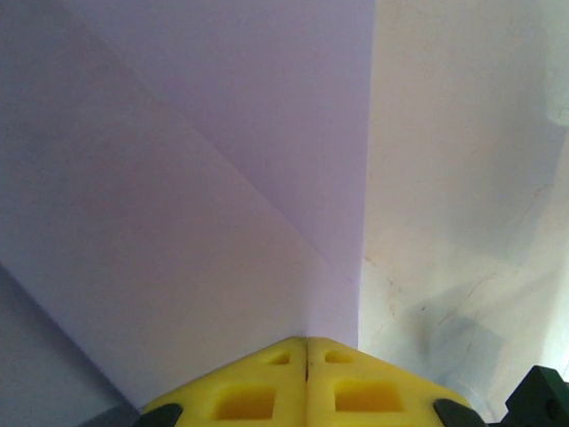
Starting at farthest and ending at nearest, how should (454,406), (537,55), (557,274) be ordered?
(557,274) → (537,55) → (454,406)

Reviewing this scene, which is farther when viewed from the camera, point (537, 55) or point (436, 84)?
point (537, 55)

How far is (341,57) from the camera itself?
76 mm

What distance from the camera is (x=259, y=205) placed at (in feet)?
0.245

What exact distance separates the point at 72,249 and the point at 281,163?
0.121 feet

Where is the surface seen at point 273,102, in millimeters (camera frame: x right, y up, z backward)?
(-2, 19, -70)

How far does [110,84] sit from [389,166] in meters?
0.066

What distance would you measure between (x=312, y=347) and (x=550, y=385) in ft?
0.374

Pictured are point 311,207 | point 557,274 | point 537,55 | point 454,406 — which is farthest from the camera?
point 557,274

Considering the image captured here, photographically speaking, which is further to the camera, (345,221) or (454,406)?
(345,221)

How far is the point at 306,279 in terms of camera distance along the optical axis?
8.9cm

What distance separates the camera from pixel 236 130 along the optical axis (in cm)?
6.7

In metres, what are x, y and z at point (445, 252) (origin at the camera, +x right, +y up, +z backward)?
(0.053, -0.013, -0.132)

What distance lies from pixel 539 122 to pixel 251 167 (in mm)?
138

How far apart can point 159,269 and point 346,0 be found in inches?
2.28

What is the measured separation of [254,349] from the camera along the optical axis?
8.5 cm

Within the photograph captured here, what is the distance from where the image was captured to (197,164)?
0.064 m

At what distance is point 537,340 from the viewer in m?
0.267

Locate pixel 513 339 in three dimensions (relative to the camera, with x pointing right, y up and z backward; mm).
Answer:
(131, -72, -225)

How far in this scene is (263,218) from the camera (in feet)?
0.250

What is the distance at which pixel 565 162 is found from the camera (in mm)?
192

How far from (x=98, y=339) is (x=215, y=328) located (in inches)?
0.83

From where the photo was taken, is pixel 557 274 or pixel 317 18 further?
pixel 557 274
